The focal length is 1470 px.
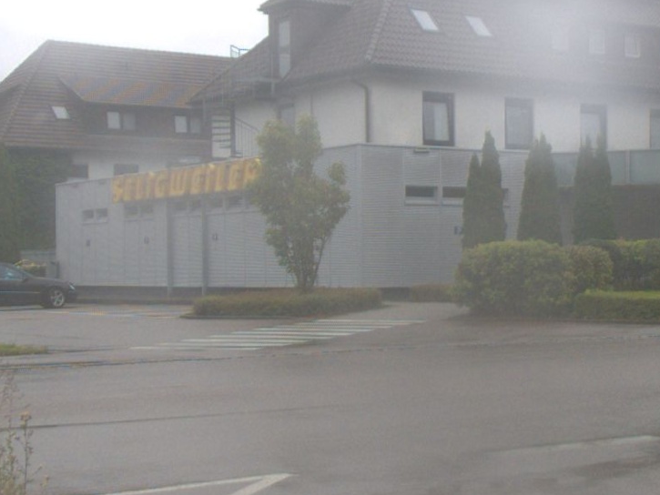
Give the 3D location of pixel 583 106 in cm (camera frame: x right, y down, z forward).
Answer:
(844, -450, 4848)

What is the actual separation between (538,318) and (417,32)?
61.1 feet

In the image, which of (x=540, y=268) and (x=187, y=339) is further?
(x=540, y=268)

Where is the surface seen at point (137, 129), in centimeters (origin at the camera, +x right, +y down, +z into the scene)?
(-954, -561, 7467)

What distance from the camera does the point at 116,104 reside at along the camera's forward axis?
73802mm

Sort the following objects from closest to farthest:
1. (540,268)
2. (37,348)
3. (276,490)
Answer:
(276,490), (37,348), (540,268)

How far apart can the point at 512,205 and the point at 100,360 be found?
20613 mm

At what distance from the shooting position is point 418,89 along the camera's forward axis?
4484cm

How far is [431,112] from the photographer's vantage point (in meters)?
47.4

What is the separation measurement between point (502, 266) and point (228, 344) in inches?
275

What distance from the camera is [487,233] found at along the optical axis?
36.1 meters

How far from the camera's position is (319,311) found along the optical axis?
3146 cm

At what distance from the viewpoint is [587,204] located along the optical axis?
38.4m

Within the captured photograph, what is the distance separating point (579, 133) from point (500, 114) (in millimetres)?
3420

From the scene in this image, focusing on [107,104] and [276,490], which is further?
[107,104]

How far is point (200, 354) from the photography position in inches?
890

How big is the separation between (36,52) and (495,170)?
46.3 m

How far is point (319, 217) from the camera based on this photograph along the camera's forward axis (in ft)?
108

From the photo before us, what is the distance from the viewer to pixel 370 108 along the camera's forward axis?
145 ft

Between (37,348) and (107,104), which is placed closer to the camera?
(37,348)

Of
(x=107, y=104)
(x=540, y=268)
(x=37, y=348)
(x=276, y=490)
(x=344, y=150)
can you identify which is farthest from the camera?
(x=107, y=104)

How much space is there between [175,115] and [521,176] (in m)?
37.3

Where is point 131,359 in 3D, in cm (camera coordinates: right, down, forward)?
(-286, 156, 2170)
